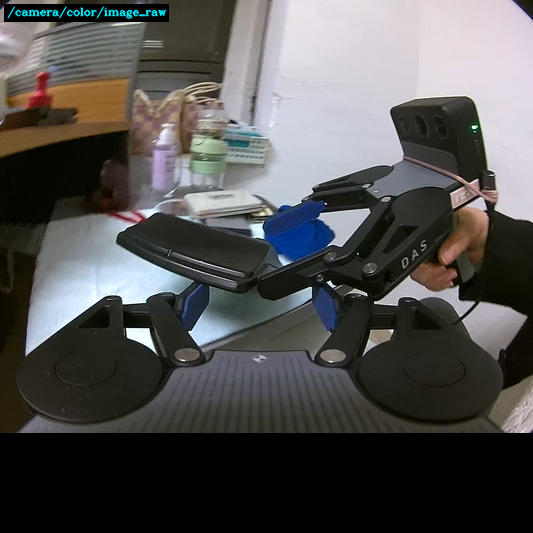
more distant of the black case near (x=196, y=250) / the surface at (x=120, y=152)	The surface at (x=120, y=152).
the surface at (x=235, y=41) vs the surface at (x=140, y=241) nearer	The surface at (x=140, y=241).
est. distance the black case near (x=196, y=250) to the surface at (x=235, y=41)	1625 mm.
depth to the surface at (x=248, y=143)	689 mm.
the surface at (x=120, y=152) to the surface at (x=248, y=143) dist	372 mm.
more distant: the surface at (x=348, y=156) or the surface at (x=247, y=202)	The surface at (x=348, y=156).
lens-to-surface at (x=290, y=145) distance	749 mm.
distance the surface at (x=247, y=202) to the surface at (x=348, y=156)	550 mm.
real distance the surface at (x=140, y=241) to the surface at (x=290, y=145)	668 mm.
